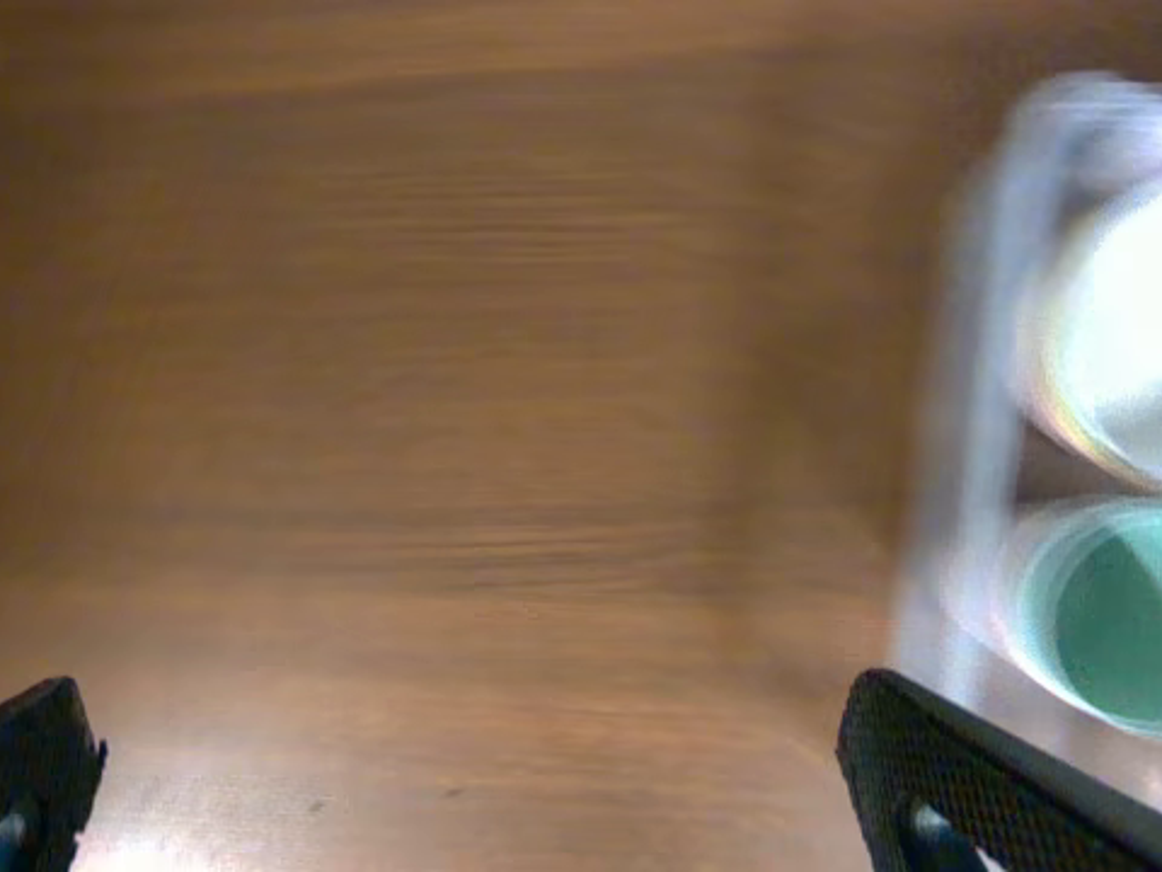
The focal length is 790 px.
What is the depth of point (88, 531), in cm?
45.2
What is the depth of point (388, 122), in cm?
42.5
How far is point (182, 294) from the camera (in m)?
0.445
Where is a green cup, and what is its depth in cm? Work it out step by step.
Position in the image: (1134, 592)
Opposite edges: (1130, 500), (1130, 730)
Size in pixels = 730 − 500 = 230 px
Physical size ≈ 8.1 cm
Depth = focal length × physical size / size in pixels = 790 × 8.1 / 230 = 27.8 cm
